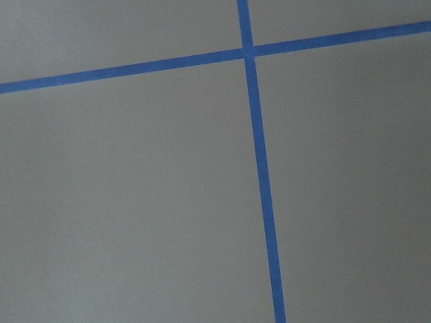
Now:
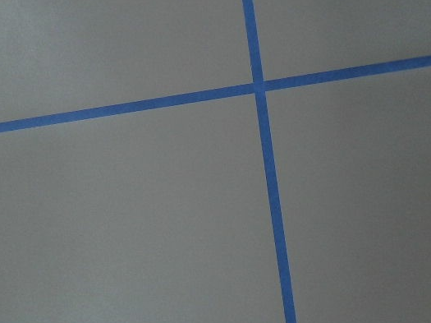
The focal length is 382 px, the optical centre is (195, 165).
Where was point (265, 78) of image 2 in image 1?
[254, 43]
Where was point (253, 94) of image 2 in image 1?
[242, 60]
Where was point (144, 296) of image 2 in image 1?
[130, 261]
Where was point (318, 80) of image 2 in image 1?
[308, 46]
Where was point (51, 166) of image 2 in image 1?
[37, 131]
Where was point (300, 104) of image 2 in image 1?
[289, 70]
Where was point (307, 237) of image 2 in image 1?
[293, 205]
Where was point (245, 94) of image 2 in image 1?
[234, 60]
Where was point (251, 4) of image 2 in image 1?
out of view
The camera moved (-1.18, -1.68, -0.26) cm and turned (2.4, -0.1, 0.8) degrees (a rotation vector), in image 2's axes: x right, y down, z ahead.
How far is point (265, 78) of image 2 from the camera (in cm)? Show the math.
In image 1: (254, 43)
Lens distortion: small
With the camera's turn undone = (254, 43) rotated by (-2.4, 0.1, -0.8) degrees = (252, 60)
Disparity in y = 60 - 78 = -18 px
Pixels from centre = 60 - 165 = -105 px
Depth = (focal length * move down - pixels from centre * move ahead) / disparity = (382 * (-1.68) - (-105) * (-0.26)) / (-18) = (-641.76 - 27.3) / (-18) = -669.06 / (-18) = 37.2 cm
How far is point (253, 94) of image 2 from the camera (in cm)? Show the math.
In image 1: (242, 60)
Lens distortion: small
With the camera's turn undone = (242, 60) rotated by (-2.4, 0.1, -0.8) degrees = (241, 76)
Disparity in y = 76 - 94 = -18 px
Pixels from centre = 76 - 165 = -89 px
Depth = (focal length * move down - pixels from centre * move ahead) / disparity = (382 * (-1.68) - (-89) * (-0.26)) / (-18) = (-641.76 - 23.14) / (-18) = -664.9 / (-18) = 36.9 cm
